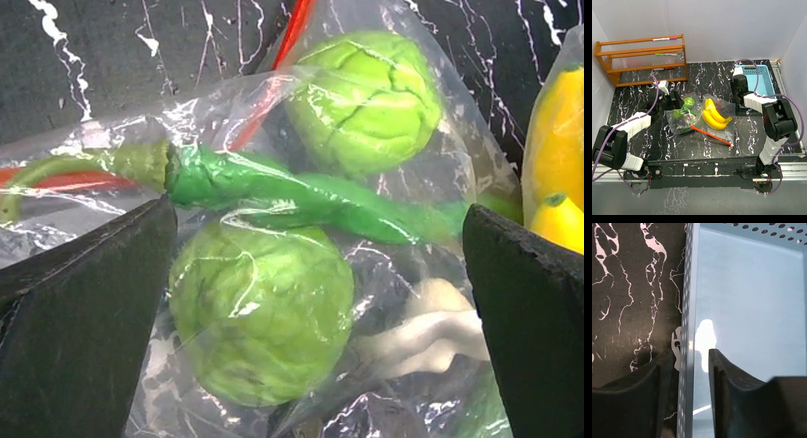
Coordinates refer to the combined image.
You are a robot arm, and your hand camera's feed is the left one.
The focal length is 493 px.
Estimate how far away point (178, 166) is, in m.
0.153
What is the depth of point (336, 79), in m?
0.190
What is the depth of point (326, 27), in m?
0.263
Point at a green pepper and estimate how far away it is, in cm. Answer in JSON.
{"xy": [292, 193], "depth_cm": 17.7}
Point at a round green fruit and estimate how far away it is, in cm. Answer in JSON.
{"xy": [259, 308], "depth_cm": 16.5}
